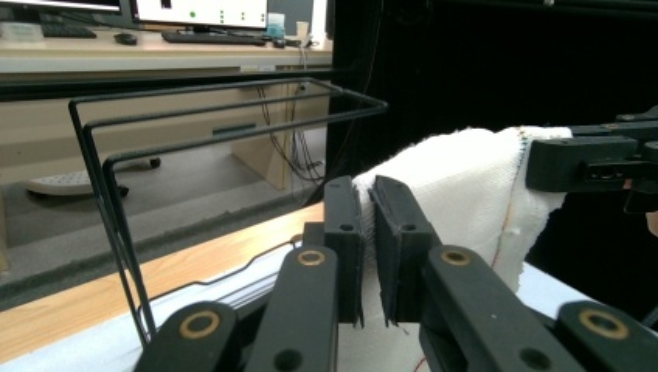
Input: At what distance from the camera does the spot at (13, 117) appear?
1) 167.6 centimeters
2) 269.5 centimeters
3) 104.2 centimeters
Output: 3) 104.2 centimeters
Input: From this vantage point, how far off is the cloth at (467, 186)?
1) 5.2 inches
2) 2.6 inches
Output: 1) 5.2 inches
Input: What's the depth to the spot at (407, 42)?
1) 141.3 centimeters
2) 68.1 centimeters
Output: 1) 141.3 centimeters
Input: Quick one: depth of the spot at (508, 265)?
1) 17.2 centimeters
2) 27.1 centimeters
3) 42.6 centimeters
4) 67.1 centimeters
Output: 1) 17.2 centimeters
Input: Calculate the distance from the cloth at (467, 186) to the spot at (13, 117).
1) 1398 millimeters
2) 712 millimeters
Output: 1) 1398 millimeters
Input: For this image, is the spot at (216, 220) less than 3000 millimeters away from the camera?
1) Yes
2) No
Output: 1) Yes
